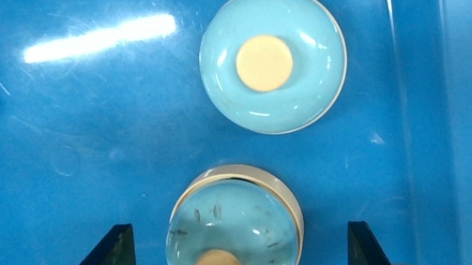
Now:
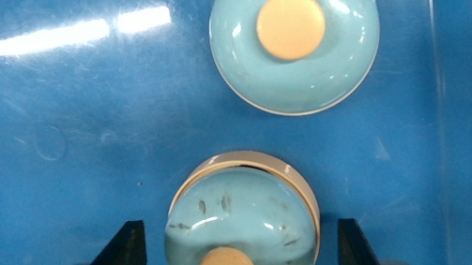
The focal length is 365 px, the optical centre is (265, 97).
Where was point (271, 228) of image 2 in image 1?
[256, 232]
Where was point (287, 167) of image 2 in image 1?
[271, 177]
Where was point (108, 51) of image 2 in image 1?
[114, 79]
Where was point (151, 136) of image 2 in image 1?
[153, 152]
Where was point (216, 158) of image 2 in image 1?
[210, 172]
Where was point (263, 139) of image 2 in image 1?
[251, 154]
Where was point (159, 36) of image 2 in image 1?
[158, 66]
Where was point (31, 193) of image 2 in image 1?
[49, 205]
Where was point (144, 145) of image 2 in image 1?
[147, 161]
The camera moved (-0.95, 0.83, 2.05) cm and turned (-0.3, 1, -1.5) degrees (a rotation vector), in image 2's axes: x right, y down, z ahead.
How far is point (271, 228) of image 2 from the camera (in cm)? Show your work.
In image 1: (256, 232)
Lens distortion: small
With the camera's turn undone = (256, 232) rotated by (0.3, -1, 1.5) degrees = (246, 230)
Shift in x = 246 - 271 = -25 px
Pixels from centre = 246 - 265 = -19 px
Depth = (focal length * move right - pixels from centre * move ahead) / shift = (365 * (-0.95) - (-19) * 2.05) / (-25) = (-346.75 - (-38.95)) / (-25) = -307.8 / (-25) = 12.3 cm
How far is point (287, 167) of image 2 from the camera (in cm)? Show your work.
In image 1: (271, 177)
Lens distortion: small
With the camera's turn undone = (271, 177) rotated by (0.3, -1, 1.5) degrees = (263, 175)
Shift in x = 263 - 287 = -24 px
Pixels from centre = 263 - 265 = -2 px
Depth = (focal length * move right - pixels from centre * move ahead) / shift = (365 * (-0.95) - (-2) * 2.05) / (-24) = (-346.75 - (-4.1)) / (-24) = -342.65 / (-24) = 14.3 cm
